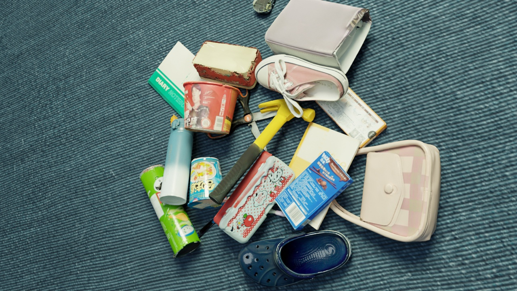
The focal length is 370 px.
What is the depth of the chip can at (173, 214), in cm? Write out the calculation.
Edges: (151, 165), (189, 252)
Physical size parallel to the image plane ≈ 23.8 cm
Size in the image = √((189 - 151)² + (252 - 165)²) = 95 px
Depth = focal length · physical size / size in the image = 370 · 23.8 / 95 = 92.7 cm
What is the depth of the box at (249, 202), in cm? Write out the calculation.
Edges: (281, 160), (227, 234)
Physical size parallel to the image plane ≈ 20.8 cm
Size in the image = √((281 - 227)² + (234 - 160)²) = 92 px
Depth = focal length · physical size / size in the image = 370 · 20.8 / 92 = 83.7 cm
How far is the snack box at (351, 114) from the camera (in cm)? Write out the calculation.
Edges: (318, 100), (364, 146)
Physical size parallel to the image plane ≈ 14.5 cm
Size in the image = √((364 - 318)² + (146 - 100)²) = 65 px
Depth = focal length · physical size / size in the image = 370 · 14.5 / 65 = 82.5 cm
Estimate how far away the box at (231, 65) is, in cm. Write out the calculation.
Edges: (192, 61), (255, 76)
Physical size parallel to the image plane ≈ 16.2 cm
Size in the image = √((255 - 192)² + (76 - 61)²) = 65 px
Depth = focal length · physical size / size in the image = 370 · 16.2 / 65 = 92.2 cm
